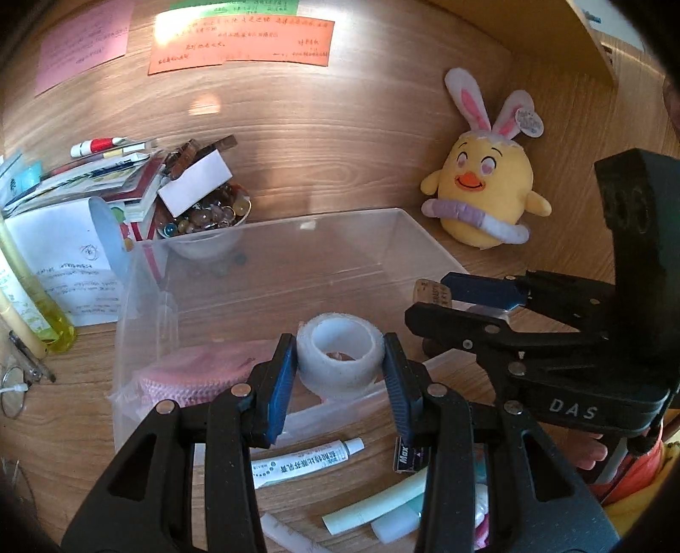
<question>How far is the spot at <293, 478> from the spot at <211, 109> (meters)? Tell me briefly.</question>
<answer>Looks like 0.351 m.</answer>
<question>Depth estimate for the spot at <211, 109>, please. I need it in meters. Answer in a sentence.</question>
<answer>Its depth is about 0.223 m.</answer>
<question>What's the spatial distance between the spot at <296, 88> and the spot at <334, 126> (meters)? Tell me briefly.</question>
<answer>Approximately 0.073 m.</answer>
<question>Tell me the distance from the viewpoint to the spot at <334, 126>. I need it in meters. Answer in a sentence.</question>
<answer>That's 0.296 m.</answer>
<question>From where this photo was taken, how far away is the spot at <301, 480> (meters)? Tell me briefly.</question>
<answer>About 0.134 m from the camera.</answer>
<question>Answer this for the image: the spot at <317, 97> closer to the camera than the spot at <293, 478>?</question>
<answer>No.</answer>
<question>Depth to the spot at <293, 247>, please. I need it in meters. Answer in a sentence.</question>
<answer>That's 0.237 m.</answer>
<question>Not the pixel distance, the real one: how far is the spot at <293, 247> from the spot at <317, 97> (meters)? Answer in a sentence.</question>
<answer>It's about 0.191 m.</answer>
